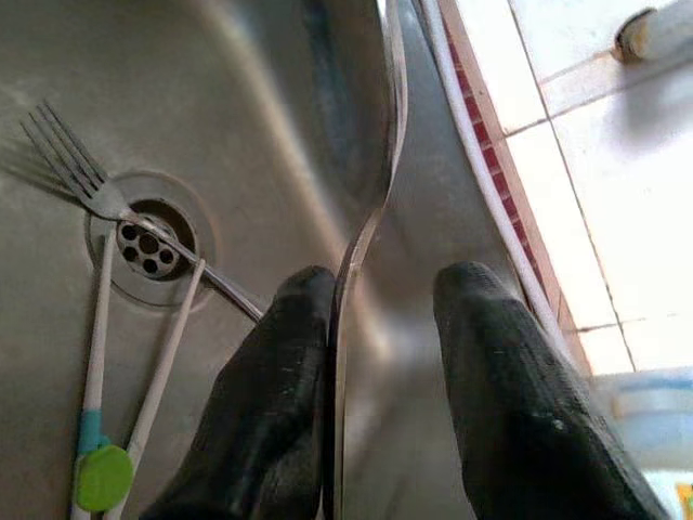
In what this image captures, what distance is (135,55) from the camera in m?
0.274

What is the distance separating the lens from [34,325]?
0.677 ft

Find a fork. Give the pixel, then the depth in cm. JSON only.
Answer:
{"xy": [81, 185], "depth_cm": 22.9}

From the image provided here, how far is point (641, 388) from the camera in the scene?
307 millimetres

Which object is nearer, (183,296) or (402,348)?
(183,296)

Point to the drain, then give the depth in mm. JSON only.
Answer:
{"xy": [145, 244], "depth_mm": 257}

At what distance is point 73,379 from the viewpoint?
0.701ft

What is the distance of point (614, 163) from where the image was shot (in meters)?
0.347

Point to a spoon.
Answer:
(363, 238)

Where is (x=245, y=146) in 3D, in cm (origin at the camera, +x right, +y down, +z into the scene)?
(-7.6, -8.0, 33.1)

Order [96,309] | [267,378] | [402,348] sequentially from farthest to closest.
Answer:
[402,348], [96,309], [267,378]

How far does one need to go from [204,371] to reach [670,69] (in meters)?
0.379

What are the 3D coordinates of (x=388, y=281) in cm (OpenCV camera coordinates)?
(3.5, 2.3, 35.9)

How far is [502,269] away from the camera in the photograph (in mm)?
312

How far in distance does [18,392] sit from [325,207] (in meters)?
0.230

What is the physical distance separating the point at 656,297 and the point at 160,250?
39.5cm

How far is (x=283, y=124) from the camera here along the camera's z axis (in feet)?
1.124

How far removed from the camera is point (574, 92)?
1.120 ft

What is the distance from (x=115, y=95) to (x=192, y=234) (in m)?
0.092

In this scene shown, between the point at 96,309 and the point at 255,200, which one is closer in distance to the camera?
the point at 96,309
